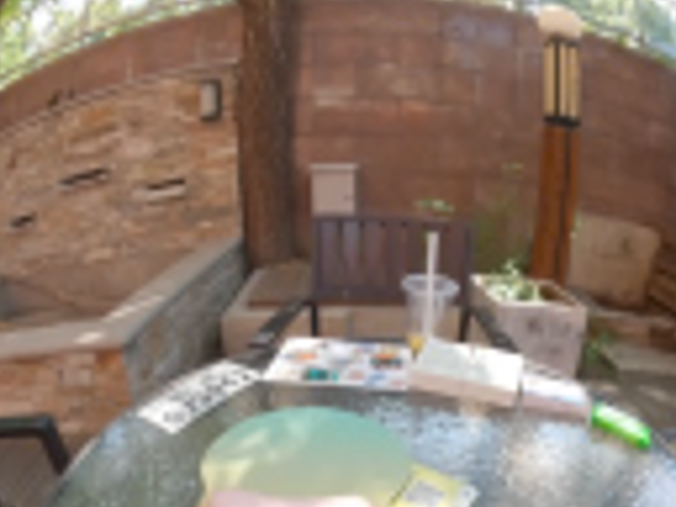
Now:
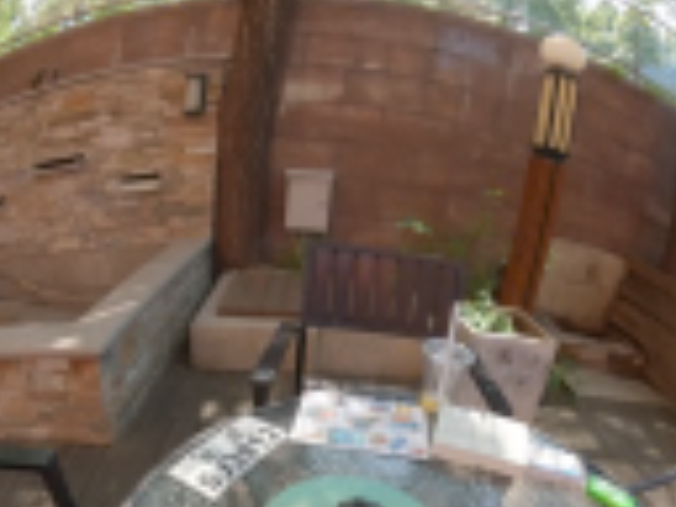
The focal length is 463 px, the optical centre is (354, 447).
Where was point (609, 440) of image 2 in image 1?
[653, 413]
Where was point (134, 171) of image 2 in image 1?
[159, 179]
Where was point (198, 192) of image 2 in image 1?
[223, 194]
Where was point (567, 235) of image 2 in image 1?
[597, 209]
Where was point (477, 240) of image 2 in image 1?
[508, 221]
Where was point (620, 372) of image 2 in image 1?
[663, 346]
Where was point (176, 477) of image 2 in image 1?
[143, 417]
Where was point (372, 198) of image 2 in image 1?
[398, 187]
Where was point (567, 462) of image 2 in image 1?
[568, 390]
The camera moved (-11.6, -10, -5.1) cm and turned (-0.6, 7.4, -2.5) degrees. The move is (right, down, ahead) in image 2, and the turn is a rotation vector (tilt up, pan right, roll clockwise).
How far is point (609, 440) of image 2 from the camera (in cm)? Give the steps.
Match in image 1: (653, 413)
Lens distortion: too large to triangulate
Depth by eye ≈ 228.8 cm
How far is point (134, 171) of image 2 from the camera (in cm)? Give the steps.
Match in image 1: (159, 179)
Lens distortion: too large to triangulate
Depth by eye ≈ 256.9 cm
